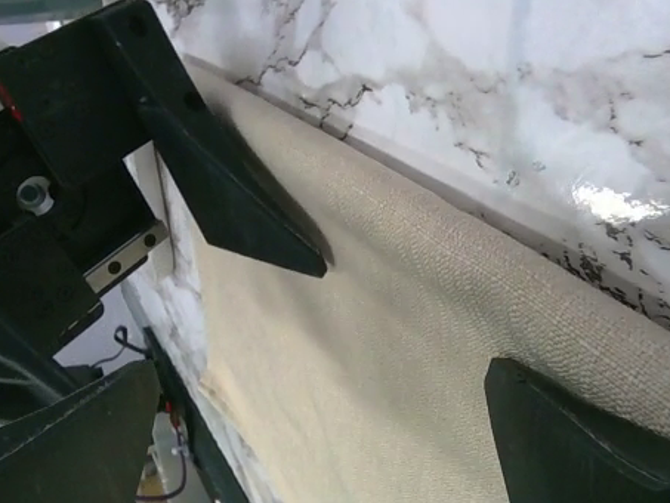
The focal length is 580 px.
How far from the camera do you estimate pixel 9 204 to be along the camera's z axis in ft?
0.73

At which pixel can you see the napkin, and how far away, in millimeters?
[429, 428], 185 millimeters

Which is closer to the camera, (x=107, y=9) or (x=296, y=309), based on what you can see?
(x=107, y=9)

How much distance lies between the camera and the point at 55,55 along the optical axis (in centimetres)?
21.6

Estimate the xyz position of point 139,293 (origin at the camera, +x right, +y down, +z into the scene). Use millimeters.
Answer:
(-259, 57, 772)

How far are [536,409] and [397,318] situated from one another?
0.08 meters

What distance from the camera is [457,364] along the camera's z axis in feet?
0.53

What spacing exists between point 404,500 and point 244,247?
0.12 metres

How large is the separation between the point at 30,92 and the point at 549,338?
193 millimetres

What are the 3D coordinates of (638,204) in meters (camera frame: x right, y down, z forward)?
(0.056, -0.008, 0.106)

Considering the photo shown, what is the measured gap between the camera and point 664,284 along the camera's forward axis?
10.4cm

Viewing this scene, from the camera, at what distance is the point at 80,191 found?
24.5cm

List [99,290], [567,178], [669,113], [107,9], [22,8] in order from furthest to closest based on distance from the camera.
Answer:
[22,8]
[99,290]
[107,9]
[567,178]
[669,113]

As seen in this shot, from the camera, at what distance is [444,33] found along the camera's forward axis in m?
0.14

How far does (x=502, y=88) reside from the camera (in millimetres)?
130

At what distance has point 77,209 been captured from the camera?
245mm

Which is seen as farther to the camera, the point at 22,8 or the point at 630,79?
the point at 22,8

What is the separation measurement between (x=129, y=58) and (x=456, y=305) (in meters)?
0.15
